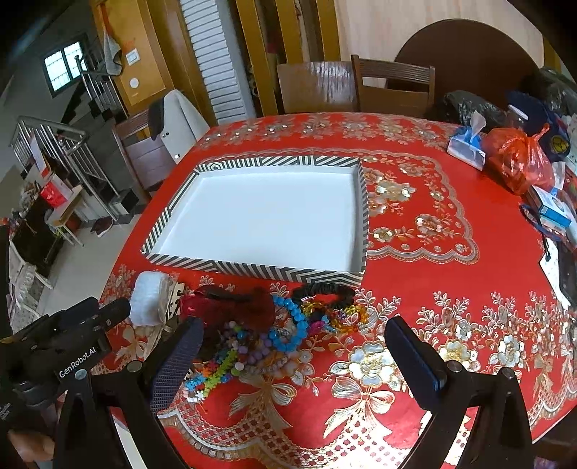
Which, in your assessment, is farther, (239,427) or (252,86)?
(252,86)

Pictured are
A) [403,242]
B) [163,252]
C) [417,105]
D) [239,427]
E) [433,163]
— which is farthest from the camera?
[417,105]

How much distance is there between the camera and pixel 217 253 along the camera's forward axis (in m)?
0.313

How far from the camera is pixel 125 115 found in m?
1.952

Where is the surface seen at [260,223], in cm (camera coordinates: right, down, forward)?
(-4.6, -4.9, 33.2)

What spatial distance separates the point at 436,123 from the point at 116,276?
36.81 inches

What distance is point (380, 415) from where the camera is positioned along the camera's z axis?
17.0 centimetres

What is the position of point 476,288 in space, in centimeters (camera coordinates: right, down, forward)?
(25.3, 4.4, 22.2)

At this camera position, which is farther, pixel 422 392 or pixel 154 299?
pixel 154 299

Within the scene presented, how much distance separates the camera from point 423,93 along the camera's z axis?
2.185ft

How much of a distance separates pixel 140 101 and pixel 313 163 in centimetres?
119.8

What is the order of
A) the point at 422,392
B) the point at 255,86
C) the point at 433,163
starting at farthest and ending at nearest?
the point at 255,86, the point at 433,163, the point at 422,392

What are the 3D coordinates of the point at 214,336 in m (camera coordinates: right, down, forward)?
(-0.083, 0.087, 0.221)

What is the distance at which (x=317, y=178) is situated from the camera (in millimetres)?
374

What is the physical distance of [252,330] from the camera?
229 mm

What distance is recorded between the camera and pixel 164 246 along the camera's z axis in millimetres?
340

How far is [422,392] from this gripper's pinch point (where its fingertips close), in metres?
0.084

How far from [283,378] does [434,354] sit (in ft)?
0.581

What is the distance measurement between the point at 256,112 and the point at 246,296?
1.281 metres

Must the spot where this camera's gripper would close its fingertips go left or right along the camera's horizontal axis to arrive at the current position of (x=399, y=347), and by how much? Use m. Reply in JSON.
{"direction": "right", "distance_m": 0.050}

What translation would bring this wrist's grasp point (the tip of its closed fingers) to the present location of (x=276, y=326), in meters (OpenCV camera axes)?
(-0.017, 0.043, 0.114)

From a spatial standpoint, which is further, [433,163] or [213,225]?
[433,163]

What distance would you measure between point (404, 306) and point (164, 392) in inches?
9.75

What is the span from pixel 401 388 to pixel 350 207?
0.847ft

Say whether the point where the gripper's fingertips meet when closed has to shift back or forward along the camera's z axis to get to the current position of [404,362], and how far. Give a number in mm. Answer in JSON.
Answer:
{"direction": "back", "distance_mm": 46}

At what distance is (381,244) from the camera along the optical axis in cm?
28.5

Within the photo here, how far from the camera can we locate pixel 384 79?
2.694ft
